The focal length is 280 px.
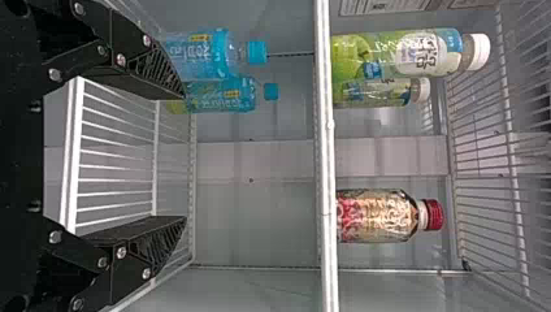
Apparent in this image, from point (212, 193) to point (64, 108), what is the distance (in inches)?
18.14

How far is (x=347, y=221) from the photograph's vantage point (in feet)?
1.062

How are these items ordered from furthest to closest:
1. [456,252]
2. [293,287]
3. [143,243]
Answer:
[456,252]
[293,287]
[143,243]

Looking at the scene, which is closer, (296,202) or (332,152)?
(332,152)

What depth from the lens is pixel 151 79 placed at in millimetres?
146

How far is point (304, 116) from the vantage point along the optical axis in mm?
652

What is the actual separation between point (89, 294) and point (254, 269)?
0.509 m

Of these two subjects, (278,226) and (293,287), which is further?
(278,226)

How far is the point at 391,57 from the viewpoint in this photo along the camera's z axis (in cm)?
31.1

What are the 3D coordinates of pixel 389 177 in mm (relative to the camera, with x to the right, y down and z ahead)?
(234, 49, 603)

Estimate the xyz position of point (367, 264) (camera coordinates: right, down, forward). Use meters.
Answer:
(0.185, 0.233, 0.597)

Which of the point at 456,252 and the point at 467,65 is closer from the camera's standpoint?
the point at 467,65

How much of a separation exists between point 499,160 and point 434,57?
1.161 feet

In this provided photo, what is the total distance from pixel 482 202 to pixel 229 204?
526 millimetres

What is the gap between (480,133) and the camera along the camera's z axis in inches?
22.12

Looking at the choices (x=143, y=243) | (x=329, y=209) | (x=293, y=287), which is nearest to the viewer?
(x=143, y=243)

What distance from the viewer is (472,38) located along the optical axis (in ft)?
1.009

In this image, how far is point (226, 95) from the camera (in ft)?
1.601

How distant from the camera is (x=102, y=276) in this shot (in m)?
0.110

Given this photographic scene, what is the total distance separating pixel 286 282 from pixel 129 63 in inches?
18.53

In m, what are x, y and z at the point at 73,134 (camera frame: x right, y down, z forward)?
(-0.229, -0.022, 0.310)

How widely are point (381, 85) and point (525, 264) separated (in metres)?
0.339

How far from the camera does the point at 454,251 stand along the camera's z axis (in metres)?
0.573
